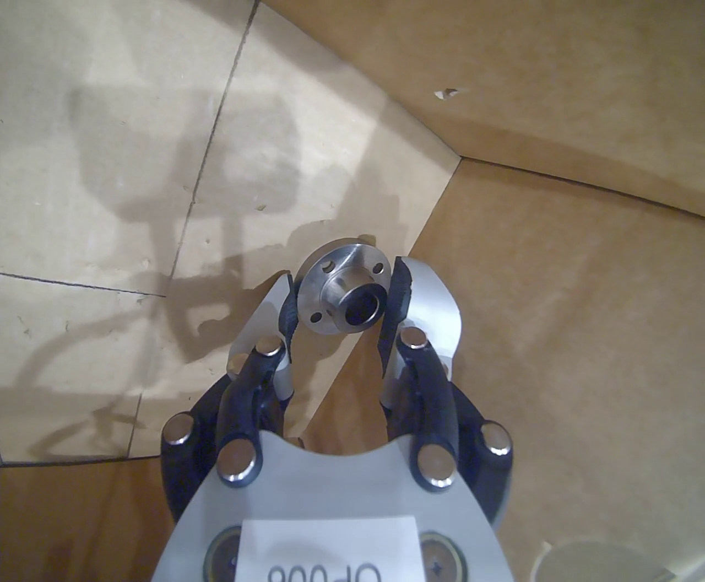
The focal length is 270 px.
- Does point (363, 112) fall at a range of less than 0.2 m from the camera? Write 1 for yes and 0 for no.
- 1
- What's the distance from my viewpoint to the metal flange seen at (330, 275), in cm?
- Roughly 12.1 cm.
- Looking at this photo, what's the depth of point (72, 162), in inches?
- Roughly 2.9 in.
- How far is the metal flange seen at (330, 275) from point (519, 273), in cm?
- Roughly 8.1 cm.
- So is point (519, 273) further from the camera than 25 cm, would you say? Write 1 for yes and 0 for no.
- 0
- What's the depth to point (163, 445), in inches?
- Roughly 2.5 in.
